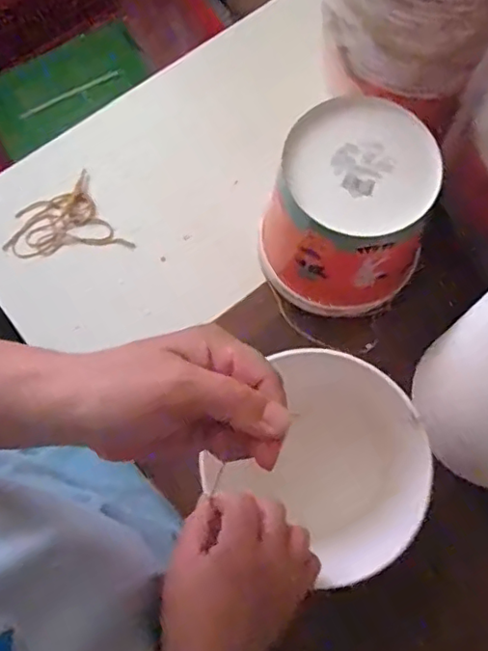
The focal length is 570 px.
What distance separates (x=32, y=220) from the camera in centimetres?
62.5

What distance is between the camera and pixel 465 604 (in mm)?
525

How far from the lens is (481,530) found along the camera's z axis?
0.539 m

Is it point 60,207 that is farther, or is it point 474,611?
point 60,207

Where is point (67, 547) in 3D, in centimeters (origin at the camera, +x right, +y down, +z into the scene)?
(-9.6, 12.1, 32.0)

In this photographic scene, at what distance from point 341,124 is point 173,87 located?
0.278 metres

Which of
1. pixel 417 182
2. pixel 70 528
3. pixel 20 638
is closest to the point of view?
pixel 20 638

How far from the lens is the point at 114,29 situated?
0.943 metres

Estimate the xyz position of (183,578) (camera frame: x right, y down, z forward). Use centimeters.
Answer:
(-3.7, 15.5, 35.5)

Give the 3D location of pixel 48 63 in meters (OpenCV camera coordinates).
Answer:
(-0.318, -0.428, 0.947)

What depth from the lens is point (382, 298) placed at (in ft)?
1.850

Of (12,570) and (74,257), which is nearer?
(12,570)

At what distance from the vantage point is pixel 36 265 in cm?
61.8

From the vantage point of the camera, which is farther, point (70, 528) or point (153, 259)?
point (153, 259)

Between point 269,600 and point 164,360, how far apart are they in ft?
0.565

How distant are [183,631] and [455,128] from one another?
1.424 feet

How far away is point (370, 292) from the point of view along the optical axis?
21.65 inches

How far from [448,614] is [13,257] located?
1.833 ft

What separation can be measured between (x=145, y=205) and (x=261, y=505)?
0.380 m

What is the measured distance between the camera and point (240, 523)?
0.367 m

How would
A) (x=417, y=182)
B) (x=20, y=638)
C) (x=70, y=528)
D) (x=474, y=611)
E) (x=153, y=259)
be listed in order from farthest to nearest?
1. (x=153, y=259)
2. (x=474, y=611)
3. (x=417, y=182)
4. (x=70, y=528)
5. (x=20, y=638)

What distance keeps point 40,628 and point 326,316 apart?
396 millimetres

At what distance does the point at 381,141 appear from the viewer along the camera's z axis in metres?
0.476
